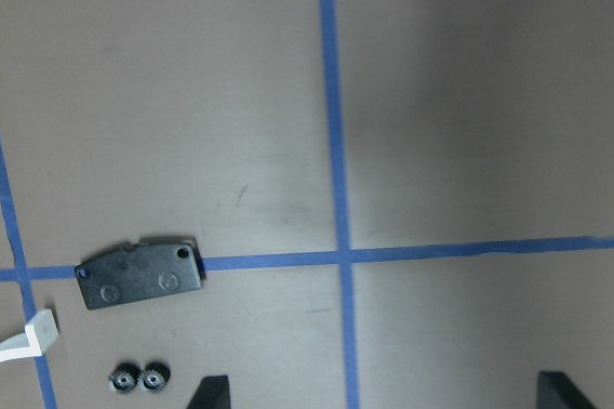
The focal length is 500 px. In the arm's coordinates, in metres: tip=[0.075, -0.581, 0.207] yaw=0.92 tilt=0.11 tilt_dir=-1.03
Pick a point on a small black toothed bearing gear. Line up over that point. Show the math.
Small black toothed bearing gear: pixel (123, 380)
Where the gripper would land: (370, 222)
Offset right in the picture ≈ -0.195 m
Offset up in the picture ≈ -0.128 m
Picture right, in the arm's axes = (cos(yaw), sin(yaw)) = (cos(0.92), sin(0.92)) = (0.606, 0.796)
Picture up, in the arm's axes = (-sin(yaw), cos(yaw)) = (-0.796, 0.606)
Move = offset right * picture right + offset up * picture up = -0.195 * (0.606, 0.796) + (-0.128) * (-0.796, 0.606) = (-0.016, -0.233) m
Goal = tip + move = (0.075, -0.581) + (-0.016, -0.233) = (0.059, -0.814) m
Length of the move = sqrt((-0.016)^2 + (-0.233)^2) = 0.234 m
Lined up already (within 0.02 m)? 0.234 >= 0.02, so no
